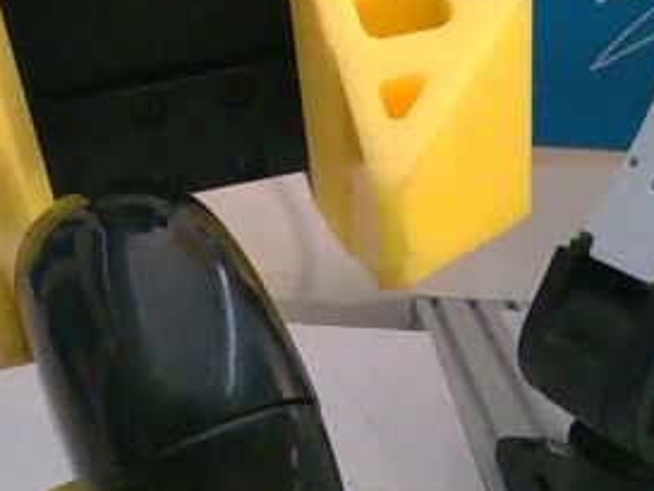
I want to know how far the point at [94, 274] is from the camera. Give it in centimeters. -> roughly 7.2 centimeters
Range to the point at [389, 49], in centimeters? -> roughly 10.3 centimeters
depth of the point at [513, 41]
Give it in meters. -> roughly 0.107 meters
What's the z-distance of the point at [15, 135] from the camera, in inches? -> roughly 4.2 inches
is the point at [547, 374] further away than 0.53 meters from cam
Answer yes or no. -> no
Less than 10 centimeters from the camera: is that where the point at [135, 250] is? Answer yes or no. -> yes
